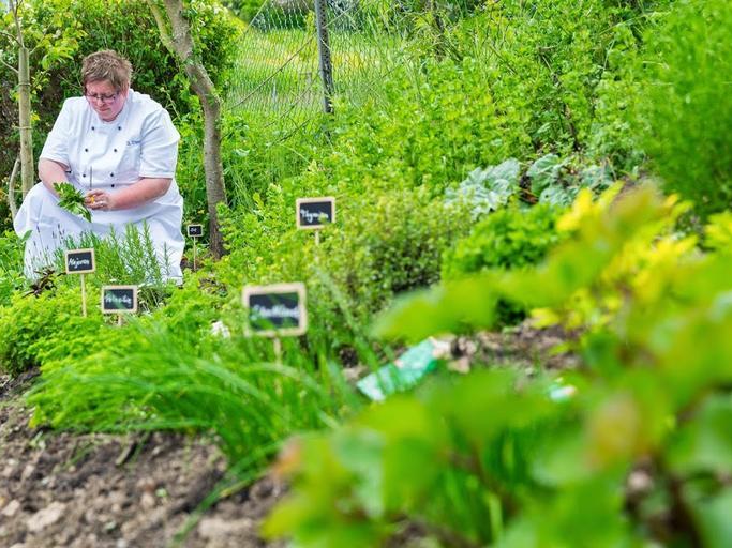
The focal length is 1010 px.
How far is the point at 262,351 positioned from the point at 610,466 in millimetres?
1646

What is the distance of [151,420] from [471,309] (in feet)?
4.67

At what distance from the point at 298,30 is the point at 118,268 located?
401 centimetres

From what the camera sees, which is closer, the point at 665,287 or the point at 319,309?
the point at 665,287

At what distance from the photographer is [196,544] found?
1.94 meters

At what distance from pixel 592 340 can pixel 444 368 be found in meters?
0.58

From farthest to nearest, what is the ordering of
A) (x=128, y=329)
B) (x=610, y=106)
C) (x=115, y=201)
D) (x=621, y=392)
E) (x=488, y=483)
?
(x=115, y=201) → (x=610, y=106) → (x=128, y=329) → (x=488, y=483) → (x=621, y=392)

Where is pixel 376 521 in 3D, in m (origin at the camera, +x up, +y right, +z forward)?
(-0.39, 0.02, 1.59)

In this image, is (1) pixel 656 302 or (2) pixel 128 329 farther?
(2) pixel 128 329

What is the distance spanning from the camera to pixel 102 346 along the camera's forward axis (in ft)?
10.2

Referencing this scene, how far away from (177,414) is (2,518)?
1.82 ft

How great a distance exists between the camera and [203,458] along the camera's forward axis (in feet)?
7.77

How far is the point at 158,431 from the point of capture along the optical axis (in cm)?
261

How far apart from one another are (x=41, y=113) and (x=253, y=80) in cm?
185

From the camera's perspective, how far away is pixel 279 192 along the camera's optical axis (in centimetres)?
459

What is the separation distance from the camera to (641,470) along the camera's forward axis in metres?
1.63

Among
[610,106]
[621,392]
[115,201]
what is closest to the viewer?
[621,392]

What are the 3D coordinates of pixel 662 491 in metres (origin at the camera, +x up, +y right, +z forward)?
(-0.28, 0.38, 1.31)

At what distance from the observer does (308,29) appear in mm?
7662

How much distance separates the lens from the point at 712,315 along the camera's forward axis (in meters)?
1.23

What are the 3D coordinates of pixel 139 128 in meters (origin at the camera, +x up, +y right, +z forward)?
(0.82, -1.27, 5.70)

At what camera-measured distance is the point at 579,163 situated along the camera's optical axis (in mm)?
3798

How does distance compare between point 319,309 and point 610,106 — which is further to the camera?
point 610,106
